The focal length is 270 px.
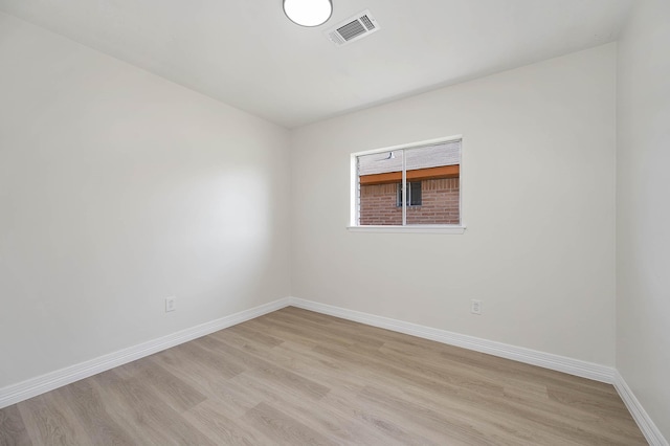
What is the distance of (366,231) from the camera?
3152mm

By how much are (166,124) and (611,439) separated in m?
3.90

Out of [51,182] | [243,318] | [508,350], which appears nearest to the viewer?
[51,182]

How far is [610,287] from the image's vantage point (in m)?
1.96

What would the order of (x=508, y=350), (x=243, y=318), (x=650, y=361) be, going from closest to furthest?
(x=650, y=361), (x=508, y=350), (x=243, y=318)

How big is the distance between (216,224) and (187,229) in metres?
0.32

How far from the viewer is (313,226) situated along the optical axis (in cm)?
362

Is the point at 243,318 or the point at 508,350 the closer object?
the point at 508,350

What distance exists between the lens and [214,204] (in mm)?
2928

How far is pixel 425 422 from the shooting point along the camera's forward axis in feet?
5.14

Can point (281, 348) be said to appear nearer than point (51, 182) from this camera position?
No

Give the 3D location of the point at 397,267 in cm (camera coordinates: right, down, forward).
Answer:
(69, 49, 293)

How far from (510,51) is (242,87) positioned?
2.37 m

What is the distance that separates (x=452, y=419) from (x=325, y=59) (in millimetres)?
2716

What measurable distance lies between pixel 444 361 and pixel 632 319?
4.09 feet

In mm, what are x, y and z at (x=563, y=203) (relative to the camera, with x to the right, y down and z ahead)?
(1815, -154, 2105)

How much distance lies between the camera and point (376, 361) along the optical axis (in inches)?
89.3

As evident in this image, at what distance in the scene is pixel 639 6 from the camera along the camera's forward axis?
61.4 inches

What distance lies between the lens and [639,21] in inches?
61.9

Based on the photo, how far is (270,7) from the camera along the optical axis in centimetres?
166

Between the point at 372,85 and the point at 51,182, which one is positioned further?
the point at 372,85

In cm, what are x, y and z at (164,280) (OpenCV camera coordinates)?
(-161, 54, 251)

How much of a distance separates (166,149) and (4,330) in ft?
5.57
